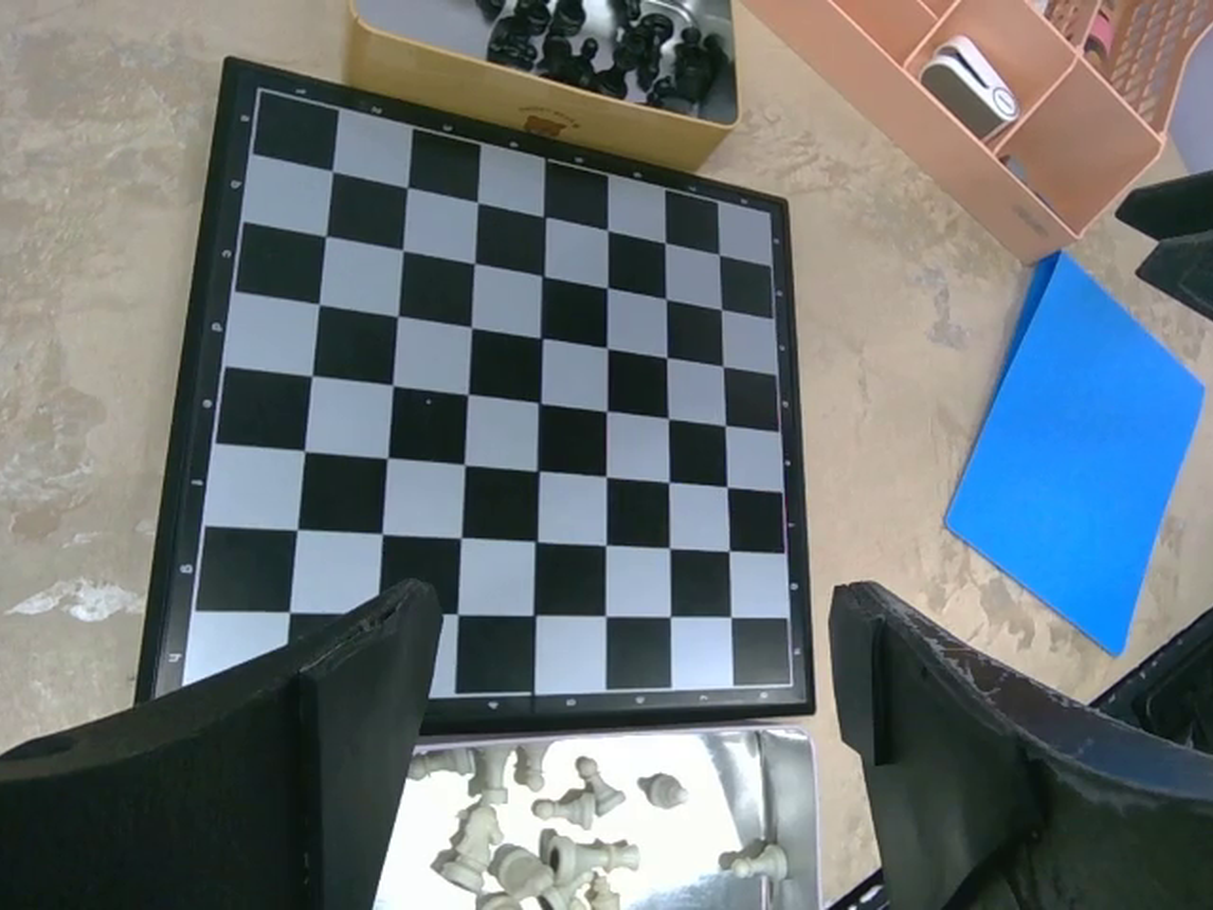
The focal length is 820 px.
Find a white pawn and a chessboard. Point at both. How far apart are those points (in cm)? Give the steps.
White pawn: at (611, 797), depth ≈ 34.6 cm
Chessboard: at (488, 408), depth ≈ 35.8 cm
Offset across the image ≈ 17.5 cm
Depth offset = 35.8 − 34.6 = 1.2 cm
Total distance = √(offset across the image² + depth offset²) = √(17.5² + 1.2²) = 17.5 cm
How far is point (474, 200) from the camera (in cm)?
37.8
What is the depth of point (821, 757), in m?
0.41
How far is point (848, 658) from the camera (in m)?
0.14
